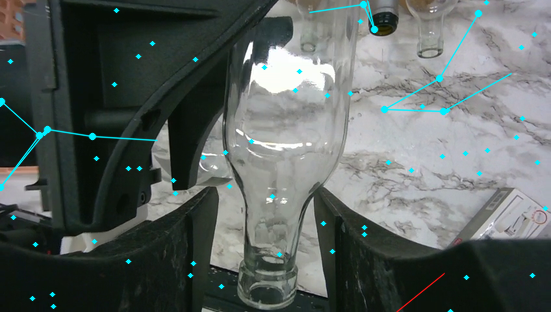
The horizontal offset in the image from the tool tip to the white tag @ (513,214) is 302 mm right.
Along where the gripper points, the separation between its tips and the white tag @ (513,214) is 88 mm.
